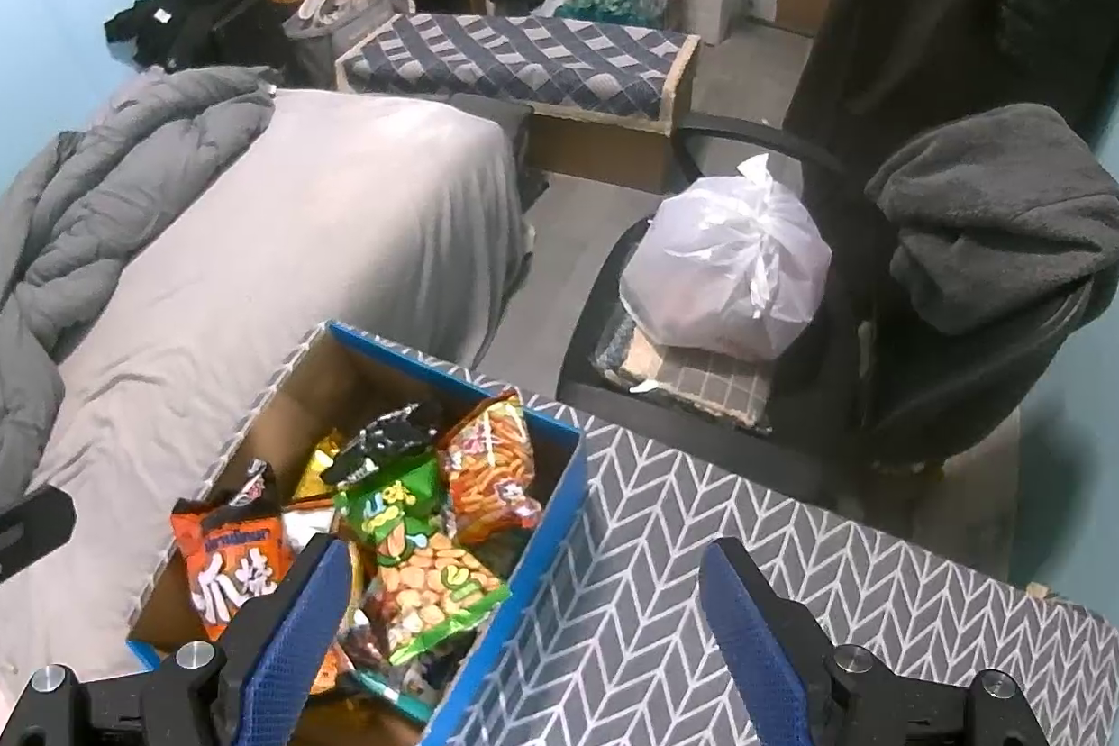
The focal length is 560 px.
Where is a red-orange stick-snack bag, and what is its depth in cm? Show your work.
Position in the image: (490, 467)
Edges: (443, 480), (534, 460)
Size in the image = √((534 - 443)² + (480 - 460)²) = 93 px
Physical size ≈ 5.9 cm
Distance from the camera = focal length · physical size / size in the image = 560 · 5.9 / 93 = 35.5 cm
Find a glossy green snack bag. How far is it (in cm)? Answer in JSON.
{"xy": [413, 541], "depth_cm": 31.5}
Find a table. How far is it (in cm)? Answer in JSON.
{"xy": [638, 645], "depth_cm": 37.7}
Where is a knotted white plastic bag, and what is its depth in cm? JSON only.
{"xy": [729, 259], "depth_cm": 61.7}
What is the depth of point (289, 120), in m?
1.25
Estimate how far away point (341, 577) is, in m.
0.11
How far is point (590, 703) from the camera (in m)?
0.36
